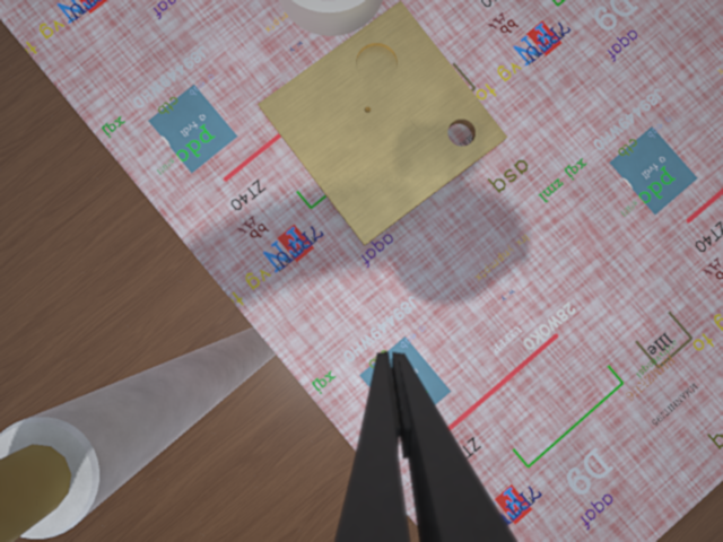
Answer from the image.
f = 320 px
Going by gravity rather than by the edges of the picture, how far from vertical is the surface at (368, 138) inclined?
90 deg
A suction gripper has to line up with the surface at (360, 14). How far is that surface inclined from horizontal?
90 deg
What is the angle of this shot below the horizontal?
88 deg
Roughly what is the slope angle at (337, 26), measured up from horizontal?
90 deg
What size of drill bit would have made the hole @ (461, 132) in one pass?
1 in
